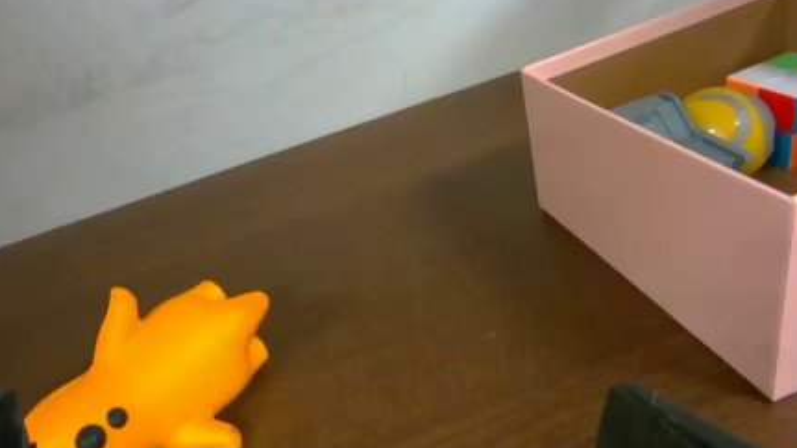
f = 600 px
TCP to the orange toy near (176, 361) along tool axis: 17.2 centimeters
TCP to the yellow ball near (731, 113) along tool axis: 26.1 centimeters
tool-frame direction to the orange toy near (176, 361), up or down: down
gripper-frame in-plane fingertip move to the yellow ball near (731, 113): right by 23.7 centimeters; down by 3.1 centimeters
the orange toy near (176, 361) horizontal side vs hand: left
